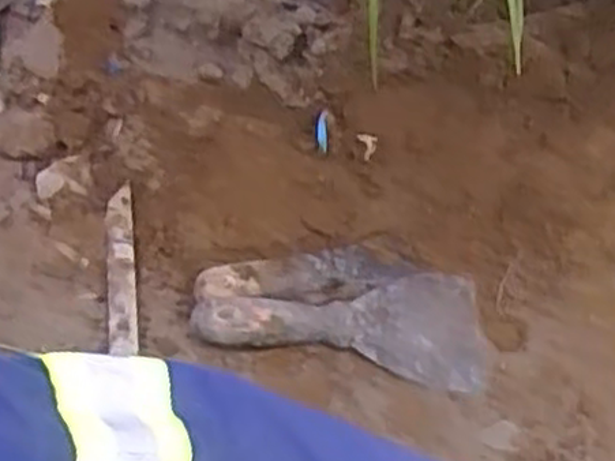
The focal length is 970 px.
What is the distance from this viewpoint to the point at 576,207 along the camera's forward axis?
29.00 inches

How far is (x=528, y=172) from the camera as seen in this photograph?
29.55 inches

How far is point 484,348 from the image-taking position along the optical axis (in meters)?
0.685

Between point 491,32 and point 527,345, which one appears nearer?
point 527,345

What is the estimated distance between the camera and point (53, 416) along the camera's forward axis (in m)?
0.329

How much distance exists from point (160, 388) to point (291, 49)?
46.6cm

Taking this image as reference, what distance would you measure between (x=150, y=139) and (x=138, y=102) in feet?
0.111

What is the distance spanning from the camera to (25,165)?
0.769 meters

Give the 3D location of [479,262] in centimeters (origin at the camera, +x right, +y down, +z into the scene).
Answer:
(12.8, 2.4, 72.1)

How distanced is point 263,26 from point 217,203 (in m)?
0.142

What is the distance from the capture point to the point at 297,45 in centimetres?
78.6

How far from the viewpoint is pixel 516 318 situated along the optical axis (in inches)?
27.55

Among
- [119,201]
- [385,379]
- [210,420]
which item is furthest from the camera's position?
[119,201]

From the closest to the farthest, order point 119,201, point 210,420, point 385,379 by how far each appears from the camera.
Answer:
point 210,420
point 385,379
point 119,201

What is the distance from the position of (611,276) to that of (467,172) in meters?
0.134

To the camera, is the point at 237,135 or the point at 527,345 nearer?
the point at 527,345

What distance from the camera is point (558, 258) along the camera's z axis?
72.0cm

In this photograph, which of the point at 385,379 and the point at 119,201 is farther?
the point at 119,201

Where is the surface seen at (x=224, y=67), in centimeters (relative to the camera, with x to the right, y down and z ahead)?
(-6.8, -13.3, 79.5)

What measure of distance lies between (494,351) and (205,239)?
22.8 cm

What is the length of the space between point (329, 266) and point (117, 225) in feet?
0.529

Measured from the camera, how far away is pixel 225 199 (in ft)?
2.483

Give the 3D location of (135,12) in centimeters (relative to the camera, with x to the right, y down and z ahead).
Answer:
(-14.3, -18.1, 81.3)
